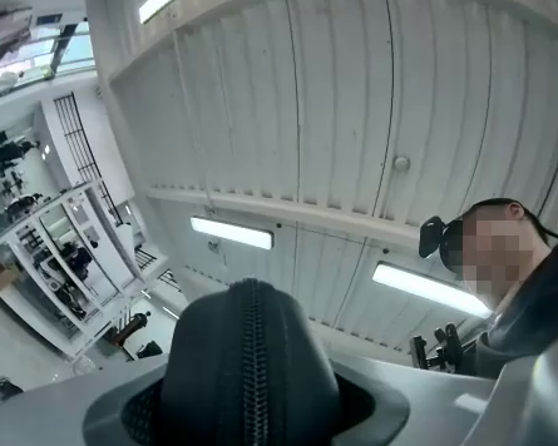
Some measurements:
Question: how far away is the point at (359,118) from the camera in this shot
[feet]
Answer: 5

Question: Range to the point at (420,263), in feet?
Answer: 6

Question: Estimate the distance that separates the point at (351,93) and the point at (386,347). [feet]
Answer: 11

